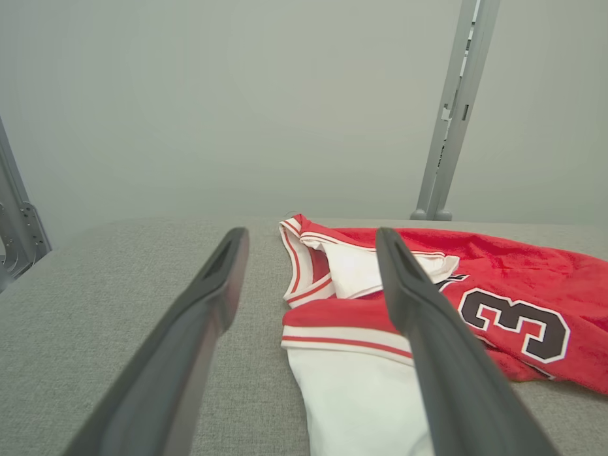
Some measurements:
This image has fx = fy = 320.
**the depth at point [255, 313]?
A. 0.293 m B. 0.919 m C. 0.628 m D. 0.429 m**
A.

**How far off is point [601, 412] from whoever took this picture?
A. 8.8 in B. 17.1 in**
A.

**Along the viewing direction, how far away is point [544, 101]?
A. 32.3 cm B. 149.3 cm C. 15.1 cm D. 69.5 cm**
D.

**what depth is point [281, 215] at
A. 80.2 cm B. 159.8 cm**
A.

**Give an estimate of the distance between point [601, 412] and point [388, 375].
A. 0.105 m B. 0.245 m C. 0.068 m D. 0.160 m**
D.

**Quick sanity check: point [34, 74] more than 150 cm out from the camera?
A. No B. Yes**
A.

